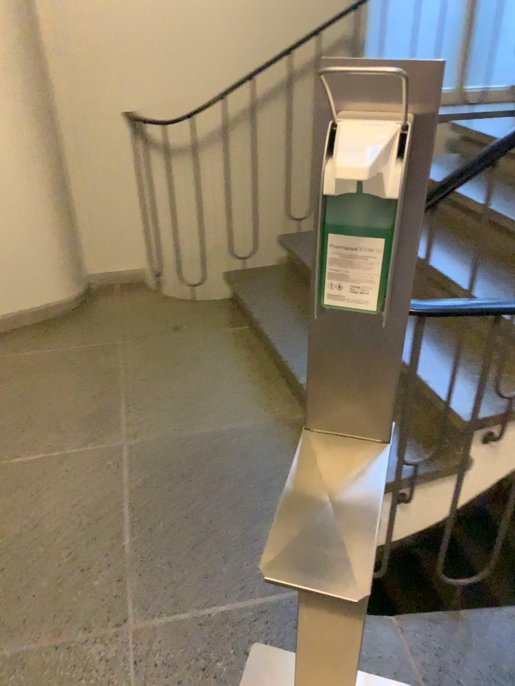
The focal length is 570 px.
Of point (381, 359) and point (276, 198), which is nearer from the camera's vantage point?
point (381, 359)

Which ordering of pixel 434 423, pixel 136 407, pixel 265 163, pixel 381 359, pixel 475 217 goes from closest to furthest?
1. pixel 381 359
2. pixel 434 423
3. pixel 136 407
4. pixel 475 217
5. pixel 265 163

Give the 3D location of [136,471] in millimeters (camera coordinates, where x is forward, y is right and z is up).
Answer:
(1965, -413, -470)

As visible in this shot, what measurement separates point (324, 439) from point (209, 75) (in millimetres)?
2496

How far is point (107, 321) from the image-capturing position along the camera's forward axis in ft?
9.47

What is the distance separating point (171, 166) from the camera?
301 cm

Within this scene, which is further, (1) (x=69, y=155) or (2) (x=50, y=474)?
(1) (x=69, y=155)

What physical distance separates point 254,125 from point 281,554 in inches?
105

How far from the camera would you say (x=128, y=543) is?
1.70 meters

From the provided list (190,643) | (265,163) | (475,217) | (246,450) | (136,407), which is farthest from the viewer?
(265,163)

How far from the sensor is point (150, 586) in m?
1.58

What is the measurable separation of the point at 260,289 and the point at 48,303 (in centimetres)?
108

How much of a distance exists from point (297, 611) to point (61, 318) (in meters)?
2.18

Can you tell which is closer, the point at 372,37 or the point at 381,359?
the point at 381,359

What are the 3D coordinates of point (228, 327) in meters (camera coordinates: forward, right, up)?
(2.81, -0.14, 0.04)

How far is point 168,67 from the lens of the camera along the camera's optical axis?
9.10 ft

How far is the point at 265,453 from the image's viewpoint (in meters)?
2.05

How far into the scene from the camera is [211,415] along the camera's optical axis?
7.33 feet

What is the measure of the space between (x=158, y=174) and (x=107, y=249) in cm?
50

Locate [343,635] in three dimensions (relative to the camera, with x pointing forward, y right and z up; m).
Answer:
(1.10, 0.17, -0.58)

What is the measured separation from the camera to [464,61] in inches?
118

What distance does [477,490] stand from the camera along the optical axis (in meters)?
1.75

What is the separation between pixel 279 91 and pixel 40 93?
1167 millimetres
